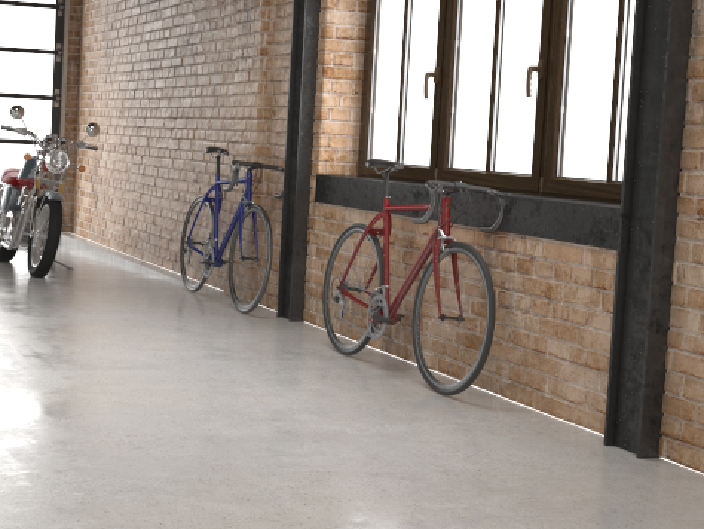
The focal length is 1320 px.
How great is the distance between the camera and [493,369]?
242 inches

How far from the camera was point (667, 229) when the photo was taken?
4.98 metres

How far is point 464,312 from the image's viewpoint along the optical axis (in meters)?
6.40

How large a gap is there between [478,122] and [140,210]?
207 inches

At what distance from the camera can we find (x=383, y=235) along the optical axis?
263 inches

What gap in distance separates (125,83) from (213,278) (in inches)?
121

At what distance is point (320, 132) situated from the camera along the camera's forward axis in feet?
26.0

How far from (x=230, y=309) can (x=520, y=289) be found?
9.77ft

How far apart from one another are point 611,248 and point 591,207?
0.70ft

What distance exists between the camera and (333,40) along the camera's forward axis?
790 centimetres

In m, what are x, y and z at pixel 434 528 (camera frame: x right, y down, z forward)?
(0.24, 0.78, 3.94)

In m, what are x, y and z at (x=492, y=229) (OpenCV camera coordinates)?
(0.64, -0.16, 6.11)

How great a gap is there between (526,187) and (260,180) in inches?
112

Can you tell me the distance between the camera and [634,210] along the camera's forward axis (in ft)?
16.8

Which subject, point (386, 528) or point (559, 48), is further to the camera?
point (559, 48)

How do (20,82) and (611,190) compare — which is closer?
(611,190)

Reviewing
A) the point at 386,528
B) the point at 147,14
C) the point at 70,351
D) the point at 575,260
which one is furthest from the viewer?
the point at 147,14

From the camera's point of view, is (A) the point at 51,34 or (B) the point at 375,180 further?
(A) the point at 51,34

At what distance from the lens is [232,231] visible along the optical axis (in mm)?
8695

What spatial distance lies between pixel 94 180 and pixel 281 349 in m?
6.45

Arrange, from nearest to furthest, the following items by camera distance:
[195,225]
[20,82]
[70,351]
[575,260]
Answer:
[575,260] → [70,351] → [195,225] → [20,82]

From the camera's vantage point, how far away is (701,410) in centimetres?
486

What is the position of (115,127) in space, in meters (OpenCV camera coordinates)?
(-2.23, -1.29, 12.22)
